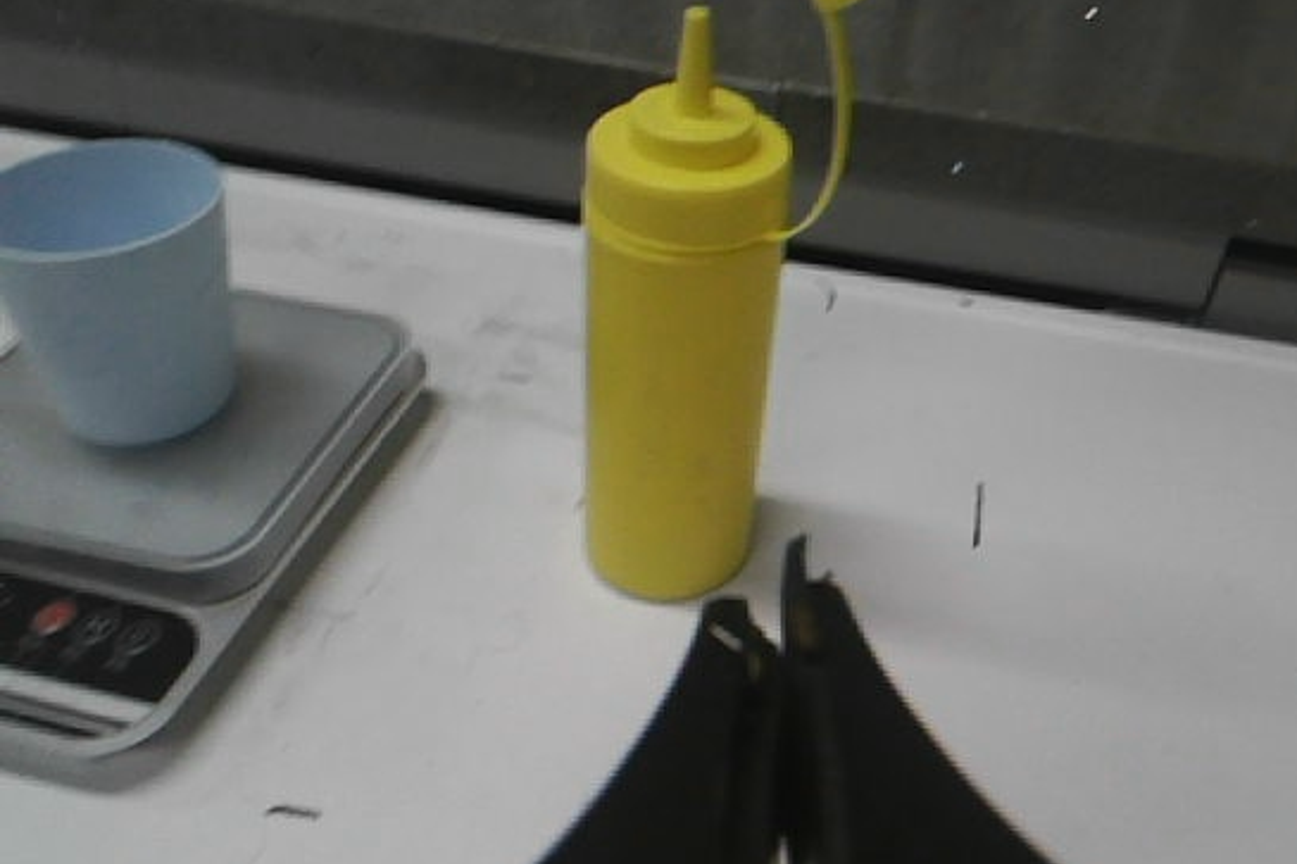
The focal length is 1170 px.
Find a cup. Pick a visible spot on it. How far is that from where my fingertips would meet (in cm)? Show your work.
Where the fingertips would meet: at (784, 684), depth ≈ 11.7 cm
Cup: at (113, 224), depth ≈ 41.2 cm
Forward = object depth − fingertip depth = 41.2 − 11.7 = 29.5 cm
Right of the fingertips ≈ -22.7 cm
Down from the fingertips ≈ -8.0 cm
Total distance = √(forward² + right² + down²) = √(29.5² + (-22.7)² + (-8.0)²) = 38.1 cm
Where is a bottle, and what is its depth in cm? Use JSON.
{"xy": [684, 193], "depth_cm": 32.5}
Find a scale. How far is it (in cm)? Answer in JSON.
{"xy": [146, 558], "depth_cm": 37.1}
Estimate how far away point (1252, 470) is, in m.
0.51
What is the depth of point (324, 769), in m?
0.35
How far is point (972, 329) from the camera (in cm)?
57.9
